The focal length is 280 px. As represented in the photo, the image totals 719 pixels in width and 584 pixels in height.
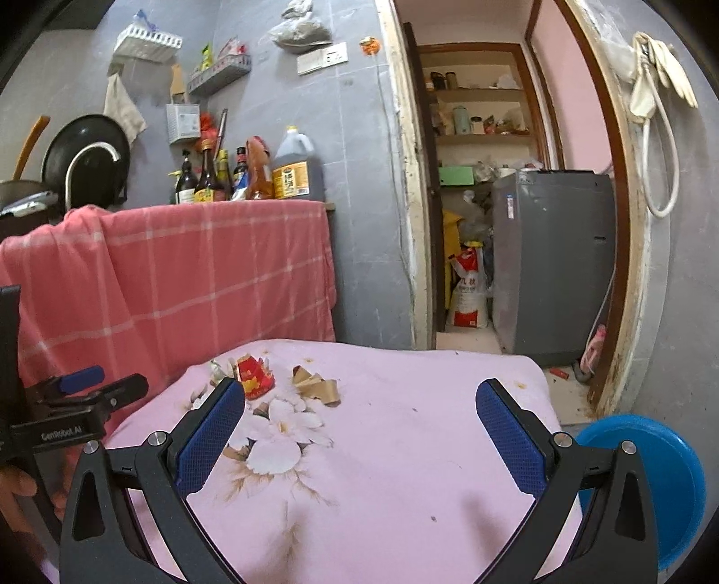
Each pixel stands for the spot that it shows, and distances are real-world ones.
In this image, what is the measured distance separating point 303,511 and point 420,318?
679 mm

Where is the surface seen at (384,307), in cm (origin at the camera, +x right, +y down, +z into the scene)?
(8.0, 2.1, 79.5)

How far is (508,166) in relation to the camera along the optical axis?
1.565 meters

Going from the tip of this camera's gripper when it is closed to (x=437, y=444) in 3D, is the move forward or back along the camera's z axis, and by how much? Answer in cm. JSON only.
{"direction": "forward", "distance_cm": 6.5}

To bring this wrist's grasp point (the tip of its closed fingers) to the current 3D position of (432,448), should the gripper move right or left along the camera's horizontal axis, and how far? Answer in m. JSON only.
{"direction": "right", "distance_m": 0.060}

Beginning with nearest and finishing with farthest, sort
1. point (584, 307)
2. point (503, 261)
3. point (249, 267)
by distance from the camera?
1. point (249, 267)
2. point (584, 307)
3. point (503, 261)

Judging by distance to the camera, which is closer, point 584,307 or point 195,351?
point 195,351

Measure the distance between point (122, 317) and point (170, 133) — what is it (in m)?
0.821

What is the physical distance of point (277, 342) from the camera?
0.428m

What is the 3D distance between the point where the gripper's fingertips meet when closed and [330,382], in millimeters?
160

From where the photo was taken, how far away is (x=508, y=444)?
0.244ft

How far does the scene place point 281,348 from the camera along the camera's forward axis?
396mm

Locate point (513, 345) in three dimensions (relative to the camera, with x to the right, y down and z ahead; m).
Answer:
(0.672, 0.196, 1.039)

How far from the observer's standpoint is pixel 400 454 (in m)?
0.191

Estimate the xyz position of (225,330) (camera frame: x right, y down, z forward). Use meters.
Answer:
(-0.219, 0.051, 0.423)

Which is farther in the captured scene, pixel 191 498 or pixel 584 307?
pixel 584 307

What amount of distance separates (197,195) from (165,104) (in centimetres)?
44.8

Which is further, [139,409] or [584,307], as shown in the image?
[584,307]

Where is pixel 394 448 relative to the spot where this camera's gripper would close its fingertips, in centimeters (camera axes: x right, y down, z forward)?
(3.0, 8.3, 6.9)

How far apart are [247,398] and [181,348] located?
155 mm

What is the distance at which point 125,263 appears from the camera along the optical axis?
0.787ft

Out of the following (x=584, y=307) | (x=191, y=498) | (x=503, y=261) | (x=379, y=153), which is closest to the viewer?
(x=191, y=498)

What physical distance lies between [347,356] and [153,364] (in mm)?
278

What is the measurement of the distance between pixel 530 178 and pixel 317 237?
0.828 metres

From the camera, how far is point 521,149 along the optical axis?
1513mm

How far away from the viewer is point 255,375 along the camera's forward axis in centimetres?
28.3

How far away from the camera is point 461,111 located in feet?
5.068
